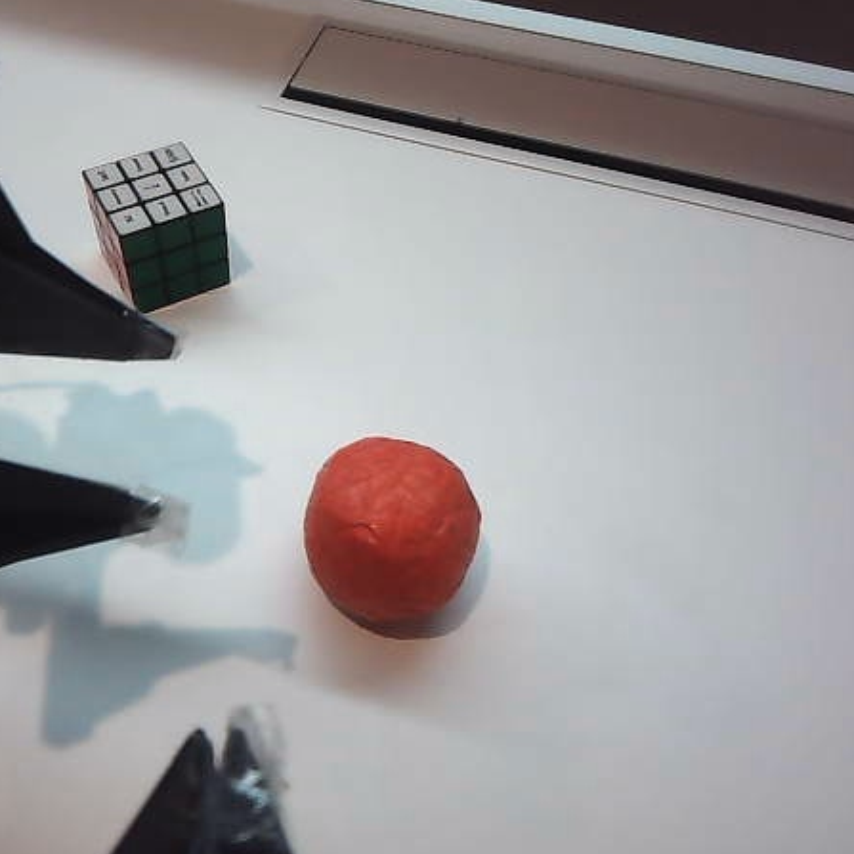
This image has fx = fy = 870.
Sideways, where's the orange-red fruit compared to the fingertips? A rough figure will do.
right 4 cm
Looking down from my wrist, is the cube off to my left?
yes
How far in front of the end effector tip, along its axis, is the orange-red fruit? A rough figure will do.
about 19 cm
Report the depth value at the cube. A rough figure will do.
about 44 cm
